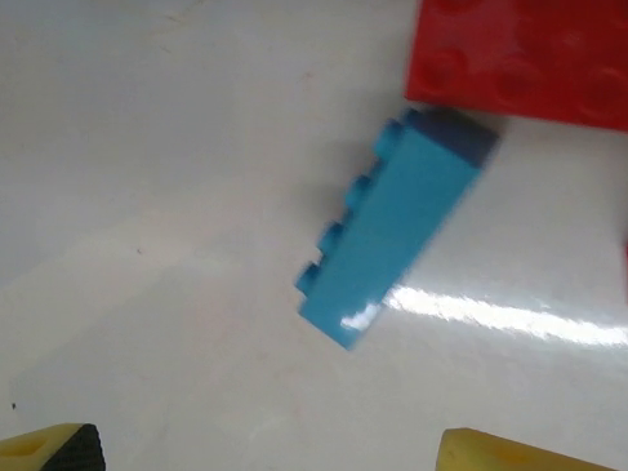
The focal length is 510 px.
Which direction, right or left, takes the gripper farther from the long light blue brick at column 392, row 229?
[1] right
[2] left
Answer:
[2] left
State whether the long light blue brick at column 392, row 229 lies to the right or left of the big red brick at column 547, row 35 as seen in the image.
[1] right
[2] left
Answer:
[2] left
The long light blue brick at column 392, row 229 doesn't move. Which direction in the frame, up or down, does the big red brick at column 547, row 35 have to travel to reach it?
[1] down
[2] up
Answer:
[1] down
